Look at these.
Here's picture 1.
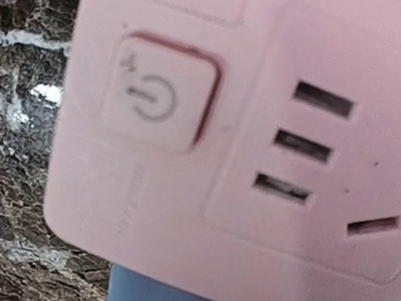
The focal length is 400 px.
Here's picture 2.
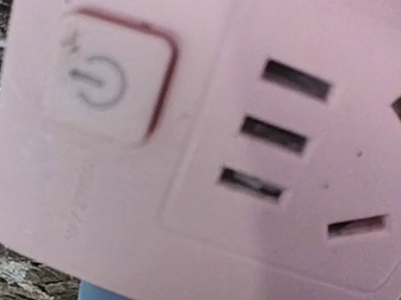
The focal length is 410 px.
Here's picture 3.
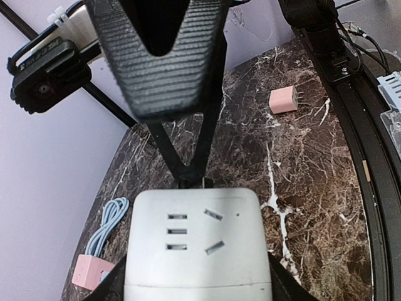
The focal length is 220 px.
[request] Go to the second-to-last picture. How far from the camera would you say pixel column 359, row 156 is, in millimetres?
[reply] 43
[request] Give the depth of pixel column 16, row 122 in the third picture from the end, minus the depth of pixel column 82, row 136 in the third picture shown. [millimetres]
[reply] -569
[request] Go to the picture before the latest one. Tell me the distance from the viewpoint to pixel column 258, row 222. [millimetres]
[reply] 47
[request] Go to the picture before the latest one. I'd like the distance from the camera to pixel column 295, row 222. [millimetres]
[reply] 47
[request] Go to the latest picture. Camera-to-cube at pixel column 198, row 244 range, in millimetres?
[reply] 75
